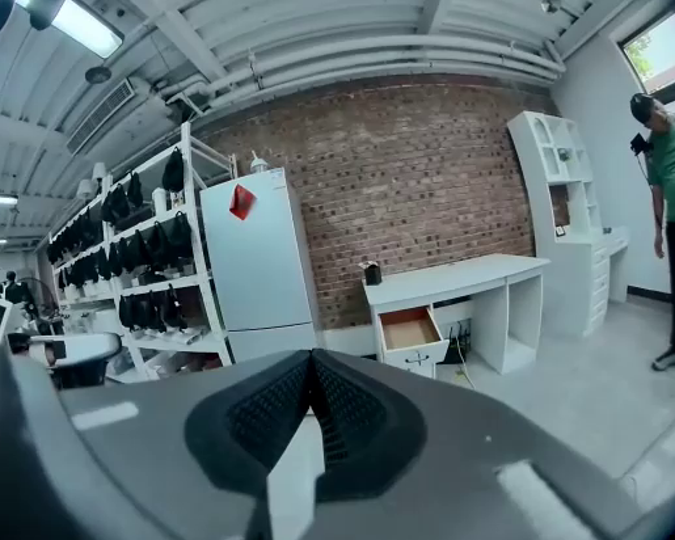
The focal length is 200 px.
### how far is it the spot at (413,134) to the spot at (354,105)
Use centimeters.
57.9 centimeters

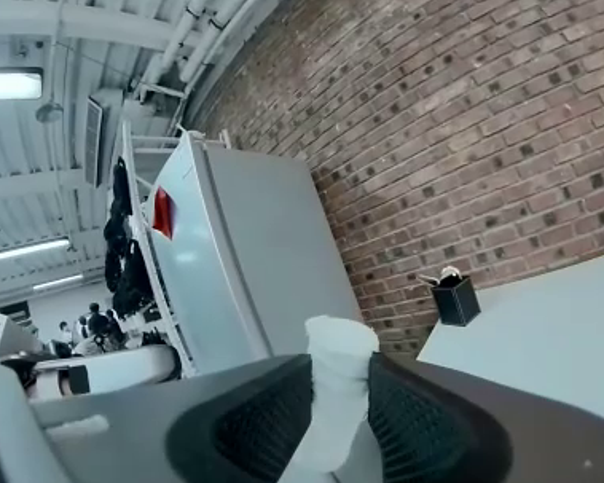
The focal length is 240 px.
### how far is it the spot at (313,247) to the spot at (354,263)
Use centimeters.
26.2 centimeters

